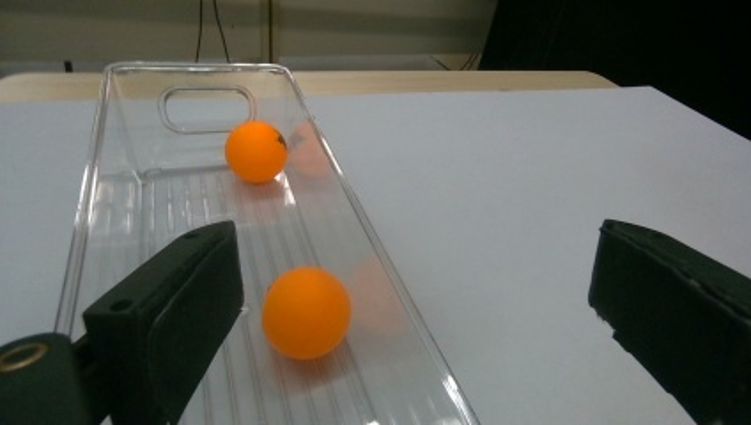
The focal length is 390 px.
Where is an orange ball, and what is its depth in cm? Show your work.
Position in the image: (305, 314)
Edges: (306, 266), (306, 358)
Apparent size = 358 − 266 = 92 px
True size ≈ 3.8 cm
Distance = focal length × true size ÷ apparent size = 390 × 3.8 ÷ 92 = 16.1 cm
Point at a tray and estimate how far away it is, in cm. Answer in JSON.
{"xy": [160, 190], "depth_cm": 24.8}
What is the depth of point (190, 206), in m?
0.243
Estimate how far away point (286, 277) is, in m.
0.167
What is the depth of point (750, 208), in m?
0.369
